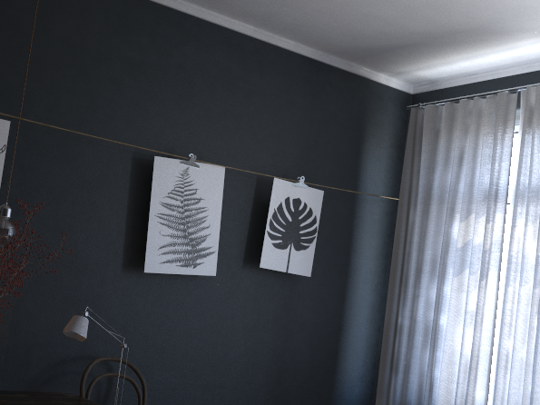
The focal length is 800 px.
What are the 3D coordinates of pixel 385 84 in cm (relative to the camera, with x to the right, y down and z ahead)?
(82, -83, 573)

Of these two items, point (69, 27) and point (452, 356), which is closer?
point (69, 27)

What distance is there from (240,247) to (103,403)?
4.06ft

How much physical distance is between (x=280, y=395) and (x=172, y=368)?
0.82 m

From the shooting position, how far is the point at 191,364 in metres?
4.78

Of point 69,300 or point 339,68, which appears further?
point 339,68

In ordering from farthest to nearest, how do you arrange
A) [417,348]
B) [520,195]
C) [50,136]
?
[417,348] > [520,195] > [50,136]

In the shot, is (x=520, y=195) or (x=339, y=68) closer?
(x=520, y=195)

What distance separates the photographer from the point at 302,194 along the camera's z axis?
203 inches

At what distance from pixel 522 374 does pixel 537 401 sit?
0.66ft

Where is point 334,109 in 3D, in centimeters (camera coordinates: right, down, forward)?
(44, -63, 546)

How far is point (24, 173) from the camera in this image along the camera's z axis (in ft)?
14.0

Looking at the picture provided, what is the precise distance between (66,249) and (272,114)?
1.59 metres

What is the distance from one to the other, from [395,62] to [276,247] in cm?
149

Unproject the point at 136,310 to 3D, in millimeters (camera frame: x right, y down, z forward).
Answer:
(-758, 614, 4597)

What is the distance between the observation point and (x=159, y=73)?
4724 mm

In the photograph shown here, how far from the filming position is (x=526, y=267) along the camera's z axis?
177 inches

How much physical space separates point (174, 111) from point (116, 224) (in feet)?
2.49

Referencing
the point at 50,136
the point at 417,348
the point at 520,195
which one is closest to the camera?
the point at 50,136

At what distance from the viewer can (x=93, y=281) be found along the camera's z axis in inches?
176

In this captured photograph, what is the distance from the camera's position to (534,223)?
454 centimetres

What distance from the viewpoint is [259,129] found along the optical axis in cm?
511

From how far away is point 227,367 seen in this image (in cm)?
492
